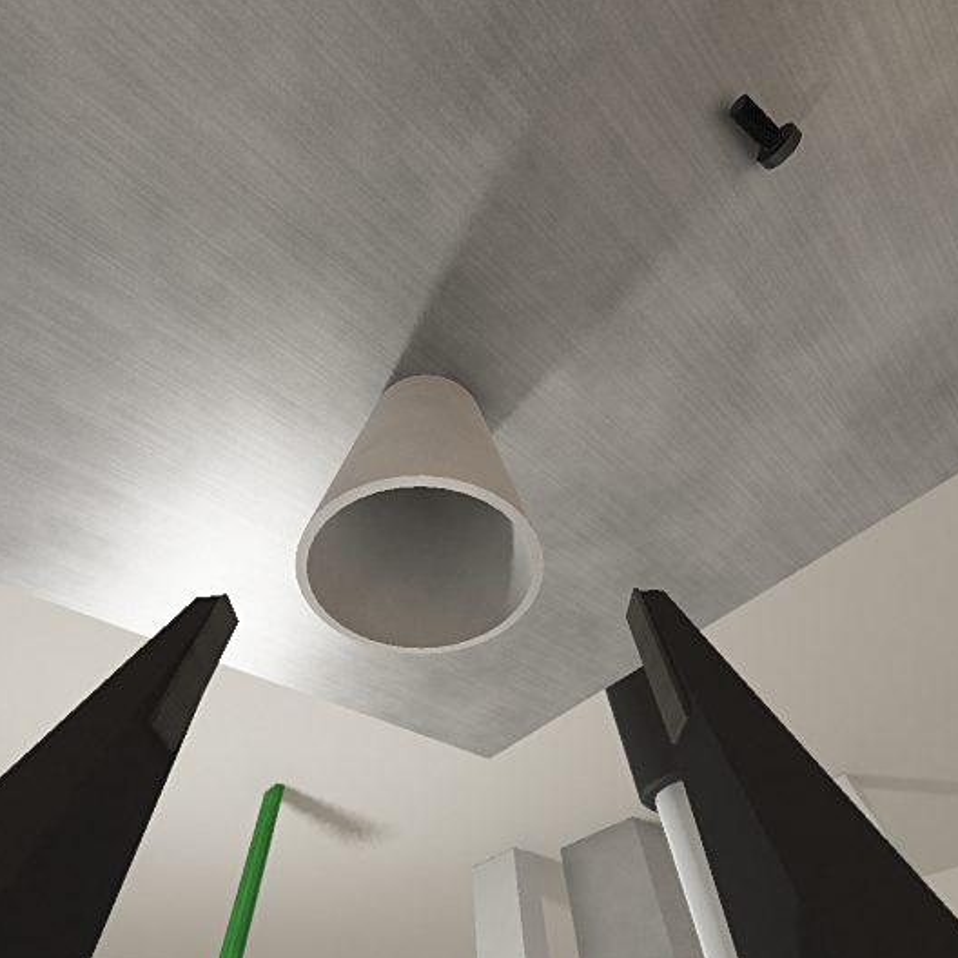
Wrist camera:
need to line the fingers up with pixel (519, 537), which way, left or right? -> Right, I think.
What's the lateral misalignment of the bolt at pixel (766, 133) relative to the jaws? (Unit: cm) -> I'd say 10.1 centimeters to the right.
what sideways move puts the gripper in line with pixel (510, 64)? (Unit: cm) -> Maybe 2.3 centimeters to the right.
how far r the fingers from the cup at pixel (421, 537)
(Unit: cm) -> approx 5.7 centimeters
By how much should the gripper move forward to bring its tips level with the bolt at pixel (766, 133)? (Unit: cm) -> 9.1 centimeters in the pointing direction.
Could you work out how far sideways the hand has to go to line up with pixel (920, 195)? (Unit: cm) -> 16.7 centimeters to the right, roughly.
